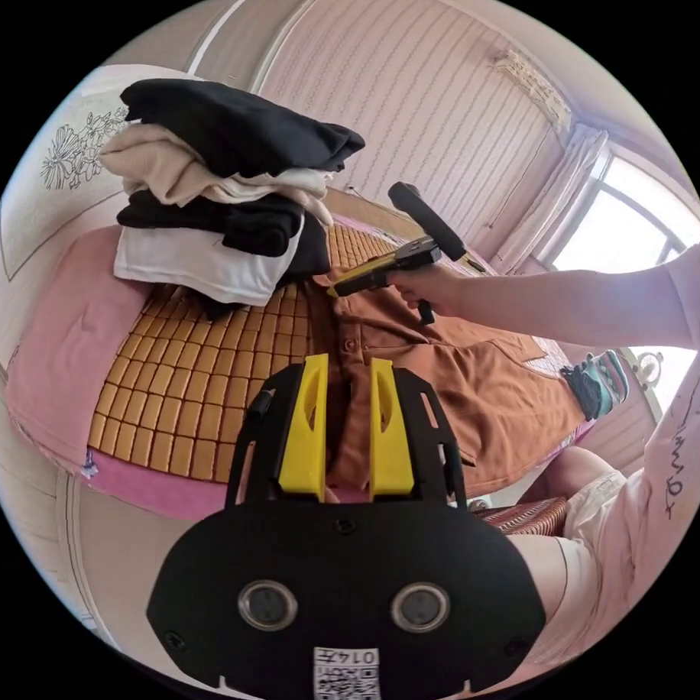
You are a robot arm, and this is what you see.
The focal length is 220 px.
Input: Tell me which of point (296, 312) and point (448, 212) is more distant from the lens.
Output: point (448, 212)
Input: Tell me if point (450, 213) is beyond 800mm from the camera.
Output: yes
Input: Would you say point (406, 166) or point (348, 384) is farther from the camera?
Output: point (406, 166)
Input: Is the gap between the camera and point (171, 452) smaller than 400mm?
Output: yes
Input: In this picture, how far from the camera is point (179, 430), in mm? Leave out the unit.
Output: 190
